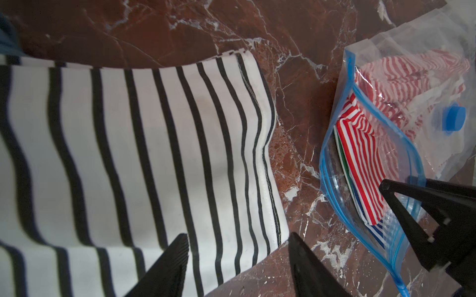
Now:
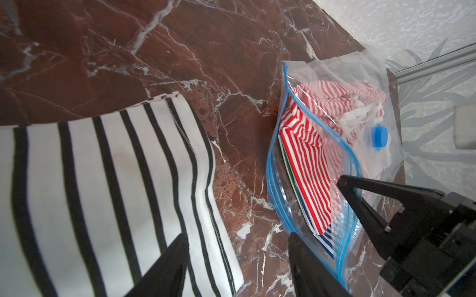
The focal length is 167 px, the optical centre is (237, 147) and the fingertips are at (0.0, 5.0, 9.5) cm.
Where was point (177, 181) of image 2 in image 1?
[245, 132]
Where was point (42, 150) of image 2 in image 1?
[145, 89]
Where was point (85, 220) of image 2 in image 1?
[180, 150]
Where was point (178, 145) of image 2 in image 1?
[246, 99]
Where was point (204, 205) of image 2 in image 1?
[261, 161]
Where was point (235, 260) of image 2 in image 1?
[284, 217]
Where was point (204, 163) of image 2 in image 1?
[267, 119]
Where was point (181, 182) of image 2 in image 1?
[248, 134]
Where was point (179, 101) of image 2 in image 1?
[247, 57]
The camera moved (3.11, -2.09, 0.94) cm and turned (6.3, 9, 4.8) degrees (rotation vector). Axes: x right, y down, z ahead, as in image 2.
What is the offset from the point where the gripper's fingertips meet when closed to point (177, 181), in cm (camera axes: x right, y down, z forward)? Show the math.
Match in image 1: (245, 132)
Lens distortion: small
With the camera's turn undone = (245, 132) rotated by (-6.3, -9, -4.8) degrees = (218, 151)
Parallax in x = 218 - 177 = 41 px
Pixels from centre = 218 - 237 = -19 px
Depth = (focal length × move right - pixels from centre × move ahead) / parallax = (167 × 3.11 - (-19) × 0.94) / 41 = (519.37 - (-17.86)) / 41 = 537.23 / 41 = 13.1 cm
Right of the camera ≈ -4.7 cm
Down from the camera ≈ 2.5 cm
Offset = (right, down, depth) - fingertips = (-4.7, 2.5, 13.1) - (0.0, 5.0, 9.5) = (-4.7, -2.5, 3.6) cm
Between the fingers? no
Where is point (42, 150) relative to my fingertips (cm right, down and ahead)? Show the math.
Match in image 1: (145, 89)
Lens distortion: small
With the camera's turn undone = (145, 89) rotated by (-6.3, -9, -4.8) degrees = (107, 113)
Parallax in x = 107 - 42 = 65 px
Pixels from centre = 107 - 237 = -130 px
Depth = (focal length × move right - pixels from centre × move ahead) / parallax = (167 × 3.11 - (-130) × 0.94) / 65 = (519.37 - (-122.2)) / 65 = 641.57 / 65 = 9.9 cm
Right of the camera = (x - centre x) × depth / focal length = (42 - 237) × 9.9 / 167 = -11.6 cm
Down from the camera = (y - centre y) × depth / focal length = (150 - 147) × 9.9 / 167 = 0.2 cm
Offset = (right, down, depth) - fingertips = (-11.6, 0.2, 9.9) - (0.0, 5.0, 9.5) = (-11.6, -4.8, 0.4) cm
Between the fingers? no
